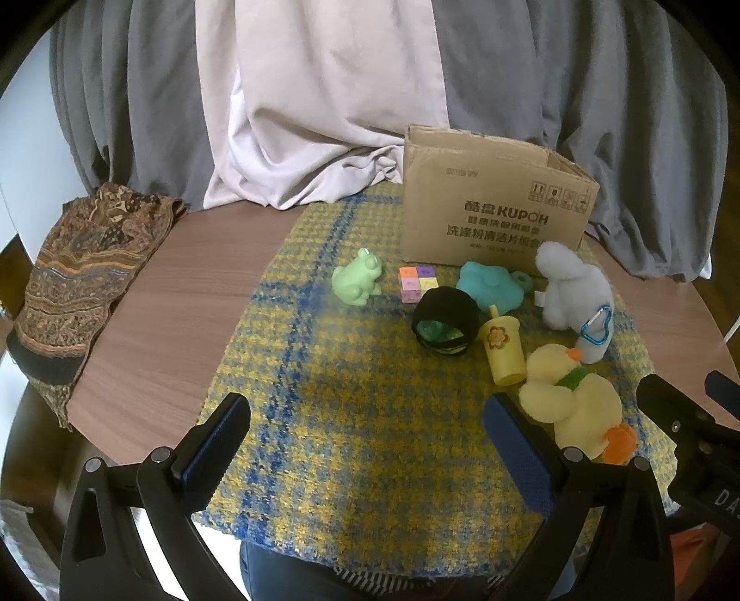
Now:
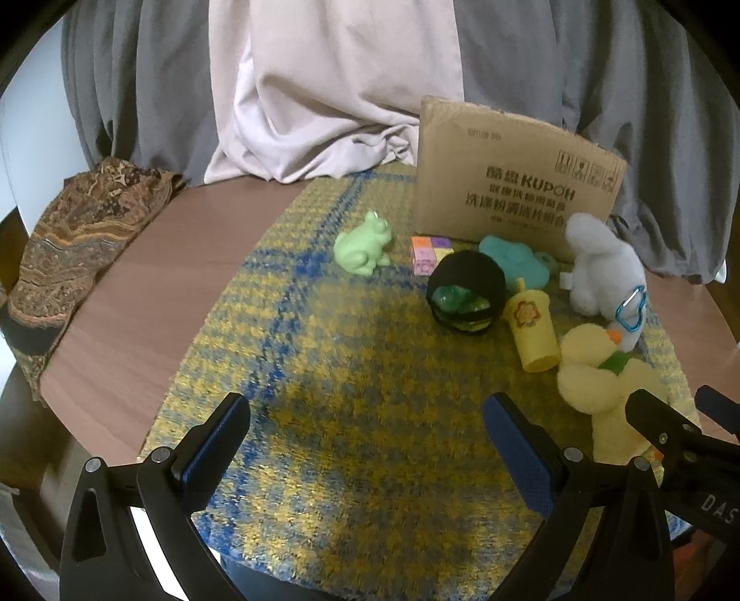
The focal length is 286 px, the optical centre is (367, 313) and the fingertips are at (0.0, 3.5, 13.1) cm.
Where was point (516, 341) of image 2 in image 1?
[489, 360]
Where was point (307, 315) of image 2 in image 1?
[313, 344]
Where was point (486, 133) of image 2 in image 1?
[464, 171]
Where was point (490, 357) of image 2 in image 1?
[466, 374]
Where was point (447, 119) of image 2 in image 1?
[427, 160]
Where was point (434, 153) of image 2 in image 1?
[417, 190]
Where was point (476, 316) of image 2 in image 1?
[452, 343]
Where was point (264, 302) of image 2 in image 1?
[275, 333]
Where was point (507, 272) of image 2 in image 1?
[483, 297]
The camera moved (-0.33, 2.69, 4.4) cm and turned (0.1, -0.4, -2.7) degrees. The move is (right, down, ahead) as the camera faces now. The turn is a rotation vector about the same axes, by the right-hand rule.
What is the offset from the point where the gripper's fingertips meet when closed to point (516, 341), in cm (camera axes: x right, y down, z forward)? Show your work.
Match in image 1: (489, 360)
Lens distortion: too large to triangulate
Estimated depth ≈ 19.6 cm
Right of the camera ≈ 11.3 cm
Down from the camera ≈ 2.1 cm
From the fingertips = (right, down, depth) - fingertips = (11.3, 2.1, 19.6) - (0.0, 3.5, 13.1) = (11.3, -1.4, 6.5) cm
Between the fingers? no
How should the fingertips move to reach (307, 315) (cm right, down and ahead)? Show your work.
Match in image 1: (313, 344)
Lens distortion: small
Corrected for the turn = (313, 344) rotated by (-0.1, 0.4, 2.7) degrees = (314, 342)
Disparity in y = 342 - 315 = 27 px
Pixels from centre = 342 - 313 = 29 px
Depth = (focal length × move down - pixels from centre × move ahead) / disparity = (286 × 2.69 - 29 × 4.4) / 27 = (769.34 - 127.6) / 27 = 641.74 / 27 = 23.8 cm
Right of the camera = (x - centre x) × depth / focal length = (307 - 367) × 23.8 / 286 = -5.0 cm
Down from the camera = (y - centre y) × depth / focal length = (315 - 313) × 23.8 / 286 = 0.2 cm
From the fingertips = (right, down, depth) - fingertips = (-5.0, 0.2, 23.8) - (0.0, 3.5, 13.1) = (-5.0, -3.3, 10.7) cm
Between the fingers? no
